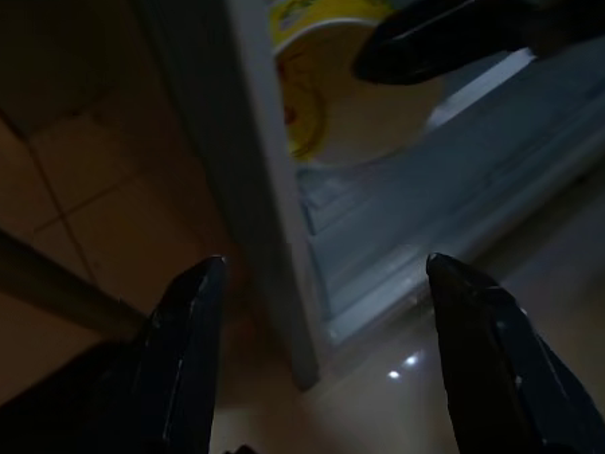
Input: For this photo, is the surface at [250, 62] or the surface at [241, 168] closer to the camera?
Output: The surface at [250, 62]
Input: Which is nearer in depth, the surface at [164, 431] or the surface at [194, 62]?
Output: The surface at [164, 431]
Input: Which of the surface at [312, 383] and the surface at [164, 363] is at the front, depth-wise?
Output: The surface at [164, 363]
